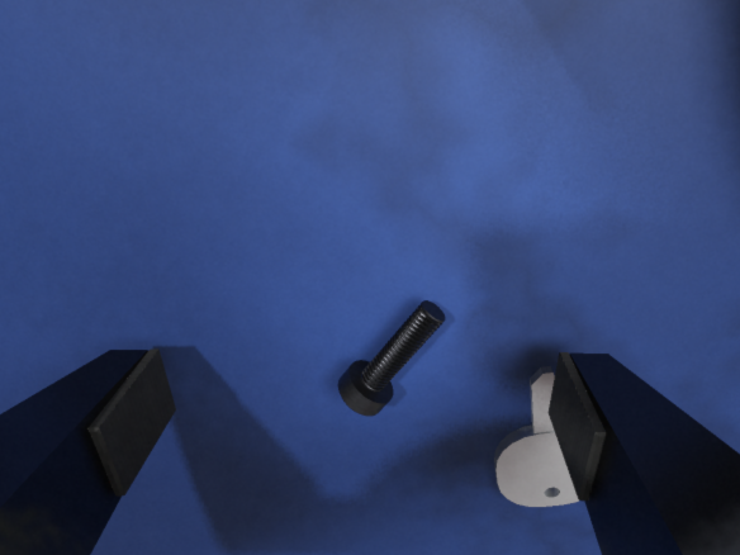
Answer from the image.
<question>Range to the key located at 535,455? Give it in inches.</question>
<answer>4.6 in.</answer>
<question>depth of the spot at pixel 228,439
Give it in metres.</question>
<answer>0.125 m.</answer>
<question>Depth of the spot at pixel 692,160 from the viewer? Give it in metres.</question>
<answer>0.082 m.</answer>
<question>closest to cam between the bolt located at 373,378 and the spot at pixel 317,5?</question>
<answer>The spot at pixel 317,5.</answer>
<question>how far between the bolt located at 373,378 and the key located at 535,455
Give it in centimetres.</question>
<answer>4.8 cm.</answer>
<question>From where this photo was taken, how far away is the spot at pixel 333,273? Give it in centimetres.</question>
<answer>9.9 cm.</answer>
